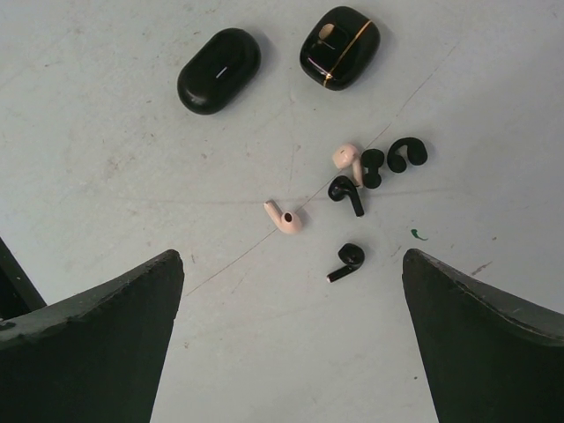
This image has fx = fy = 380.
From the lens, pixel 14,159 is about three hundred one millimetres away.
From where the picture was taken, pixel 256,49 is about two hundred sixty-two millimetres away.
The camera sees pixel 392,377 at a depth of two hundred fifty-seven millimetres.
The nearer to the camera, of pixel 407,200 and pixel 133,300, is pixel 133,300.
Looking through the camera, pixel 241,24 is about two hundred eighty millimetres away.
